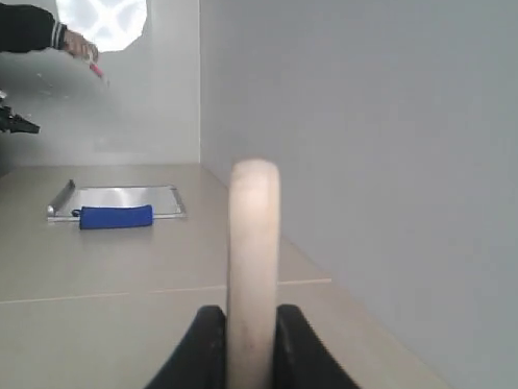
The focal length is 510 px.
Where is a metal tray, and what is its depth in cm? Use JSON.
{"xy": [73, 197], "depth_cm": 137.6}
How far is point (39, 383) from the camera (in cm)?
49.9
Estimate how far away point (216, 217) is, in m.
1.184
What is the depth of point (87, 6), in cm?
189.1
